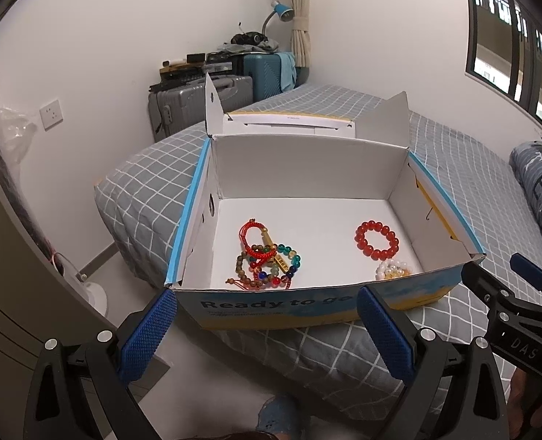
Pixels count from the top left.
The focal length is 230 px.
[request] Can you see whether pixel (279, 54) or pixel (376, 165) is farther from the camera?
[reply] Pixel (279, 54)
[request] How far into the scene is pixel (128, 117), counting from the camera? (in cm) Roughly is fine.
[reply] Roughly 75 centimetres
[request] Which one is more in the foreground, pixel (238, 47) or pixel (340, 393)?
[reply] Pixel (340, 393)
